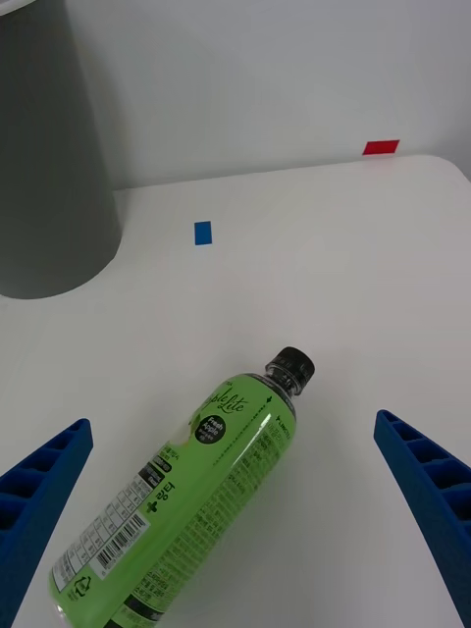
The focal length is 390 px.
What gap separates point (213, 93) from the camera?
1.388 ft

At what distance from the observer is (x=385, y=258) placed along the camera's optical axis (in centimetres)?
39.9

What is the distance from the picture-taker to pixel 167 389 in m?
0.323

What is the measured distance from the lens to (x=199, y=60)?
395mm

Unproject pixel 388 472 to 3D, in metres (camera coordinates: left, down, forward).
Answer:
(-0.113, 0.112, 0.275)

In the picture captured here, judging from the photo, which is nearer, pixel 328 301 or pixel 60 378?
pixel 60 378

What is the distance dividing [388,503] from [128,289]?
0.960ft

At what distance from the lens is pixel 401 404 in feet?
0.998

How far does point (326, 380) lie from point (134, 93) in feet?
1.175

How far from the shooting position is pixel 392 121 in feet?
1.554

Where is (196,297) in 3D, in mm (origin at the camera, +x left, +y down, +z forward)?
(34, -19, 380)

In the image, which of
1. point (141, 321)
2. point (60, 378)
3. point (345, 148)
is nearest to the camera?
point (60, 378)

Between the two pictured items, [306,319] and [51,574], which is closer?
[51,574]

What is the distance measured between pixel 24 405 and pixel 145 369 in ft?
0.343

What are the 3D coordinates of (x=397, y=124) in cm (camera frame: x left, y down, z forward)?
(-20.8, -24.1, 47.7)

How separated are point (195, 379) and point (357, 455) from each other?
0.459 ft

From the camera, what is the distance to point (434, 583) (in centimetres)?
23.6

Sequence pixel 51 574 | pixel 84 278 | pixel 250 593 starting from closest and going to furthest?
pixel 51 574 → pixel 250 593 → pixel 84 278

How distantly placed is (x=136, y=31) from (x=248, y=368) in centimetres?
33.9

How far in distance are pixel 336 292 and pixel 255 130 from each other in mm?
232

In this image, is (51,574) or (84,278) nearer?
(51,574)

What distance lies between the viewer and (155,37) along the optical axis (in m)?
0.374

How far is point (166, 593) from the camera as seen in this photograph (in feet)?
0.667
